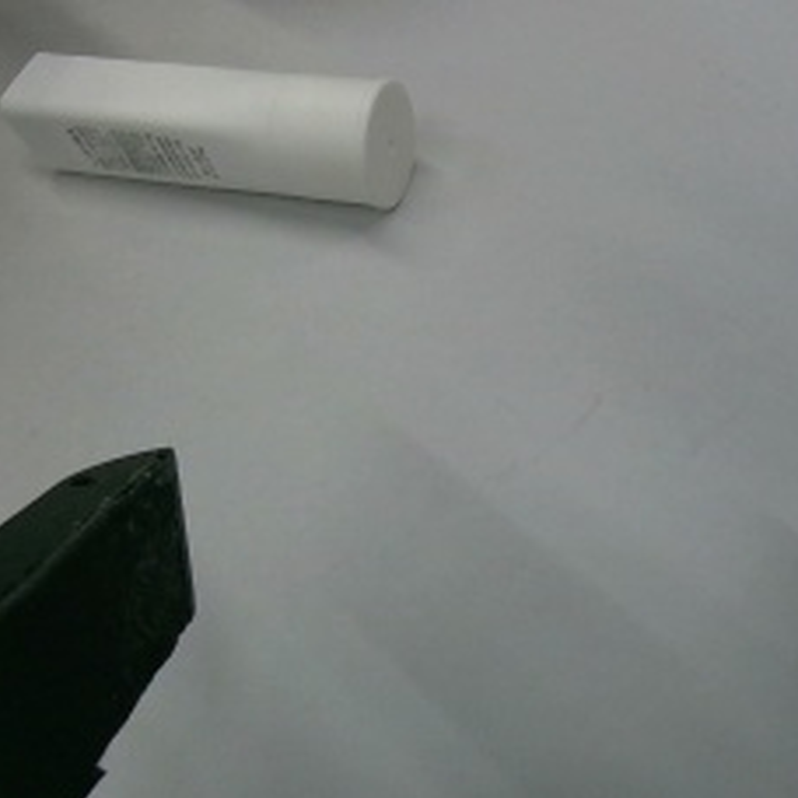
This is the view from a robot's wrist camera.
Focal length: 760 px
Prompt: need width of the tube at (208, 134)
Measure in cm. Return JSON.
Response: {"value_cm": 2.4}

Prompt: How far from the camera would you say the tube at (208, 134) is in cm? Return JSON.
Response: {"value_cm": 15.3}

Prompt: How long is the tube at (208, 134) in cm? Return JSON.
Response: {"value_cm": 9.2}

